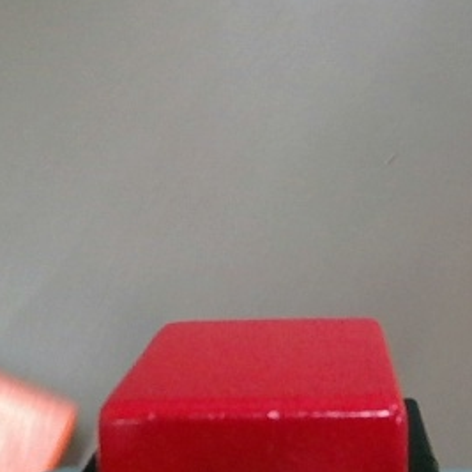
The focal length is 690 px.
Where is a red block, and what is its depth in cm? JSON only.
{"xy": [255, 433], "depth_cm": 10.7}
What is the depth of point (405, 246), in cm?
35.8
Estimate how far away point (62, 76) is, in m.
0.338
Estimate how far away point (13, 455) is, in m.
0.229
